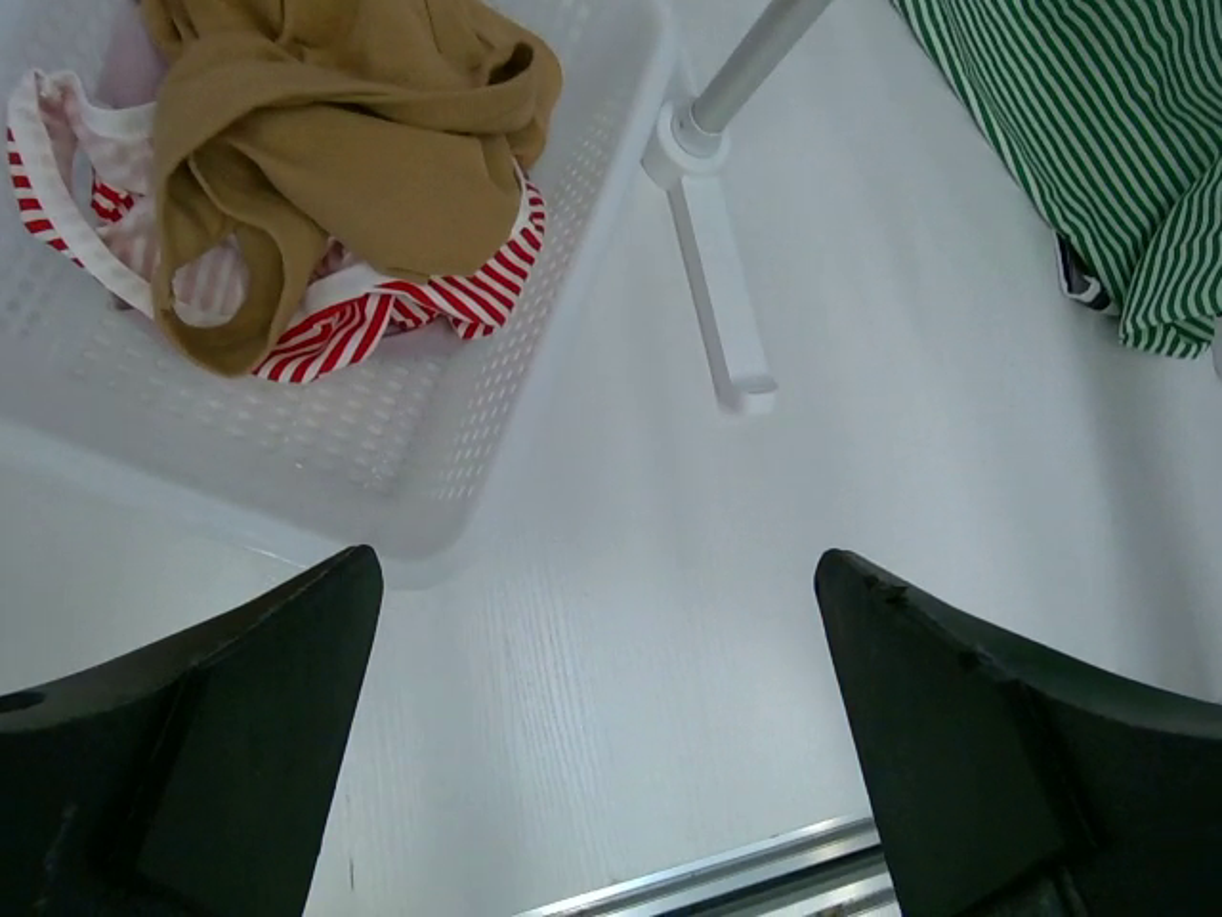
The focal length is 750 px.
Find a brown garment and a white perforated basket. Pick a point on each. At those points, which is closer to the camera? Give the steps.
Brown garment: pixel (363, 123), depth ≈ 30.8 cm
White perforated basket: pixel (379, 453), depth ≈ 41.1 cm
Depths: 30.8 < 41.1
Closer to the camera: brown garment
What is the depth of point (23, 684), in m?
0.345
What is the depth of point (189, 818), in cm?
8.0
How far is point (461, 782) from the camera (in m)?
0.397
